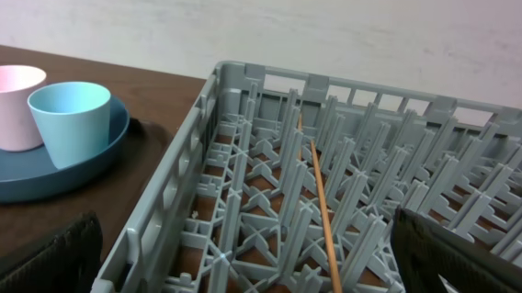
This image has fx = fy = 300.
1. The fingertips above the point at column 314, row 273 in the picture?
Yes
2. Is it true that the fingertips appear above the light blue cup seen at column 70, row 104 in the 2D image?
No
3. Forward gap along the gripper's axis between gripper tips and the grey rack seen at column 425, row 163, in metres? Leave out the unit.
0.298
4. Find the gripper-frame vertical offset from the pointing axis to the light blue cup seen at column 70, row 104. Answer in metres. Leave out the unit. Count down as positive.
0.046
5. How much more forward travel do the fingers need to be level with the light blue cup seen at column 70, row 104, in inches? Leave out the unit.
9.6
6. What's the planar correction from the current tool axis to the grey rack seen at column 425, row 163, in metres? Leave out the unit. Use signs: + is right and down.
(0.266, 0.155)
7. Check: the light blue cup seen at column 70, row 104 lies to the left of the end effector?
Yes
